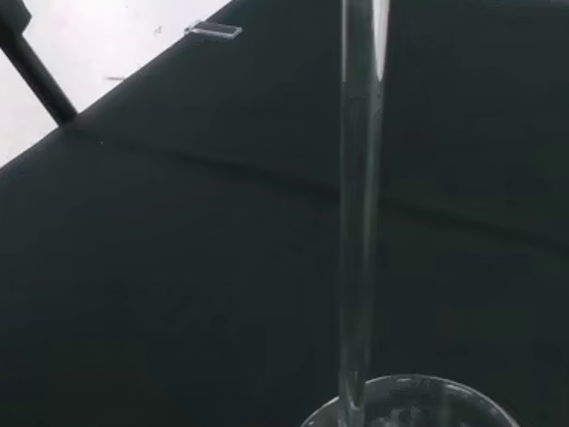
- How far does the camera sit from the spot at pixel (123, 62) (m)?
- ~2.186 meters.
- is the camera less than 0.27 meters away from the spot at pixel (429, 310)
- No.
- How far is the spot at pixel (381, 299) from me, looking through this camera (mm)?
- ~489 millimeters.
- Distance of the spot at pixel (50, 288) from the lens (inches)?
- ~20.0 inches.
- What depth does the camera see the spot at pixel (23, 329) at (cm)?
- ~48.1 centimeters.
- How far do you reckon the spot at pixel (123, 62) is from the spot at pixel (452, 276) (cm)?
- ~179.3 centimeters.
